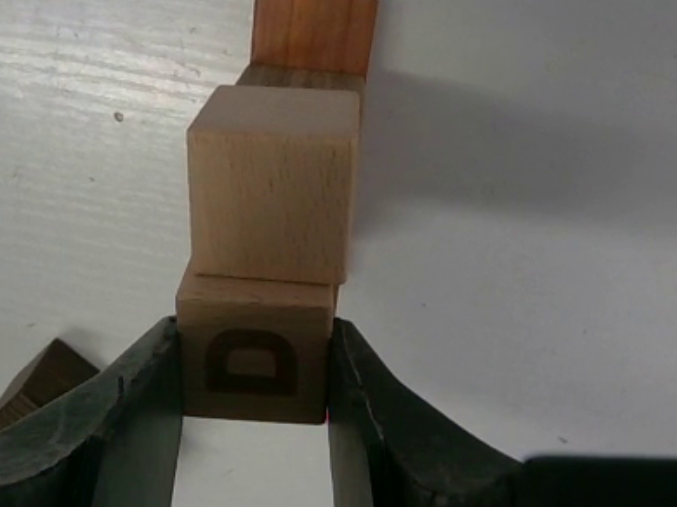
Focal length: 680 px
Q1. Camera distance of the wood block tower at (273, 144)?
A: 6.7 cm
B: 12.0 cm
A1. B

Q2. Please report the left/right offset of the wood block tower at (273, 144) from the gripper.
A2. Right by 0.4 cm.

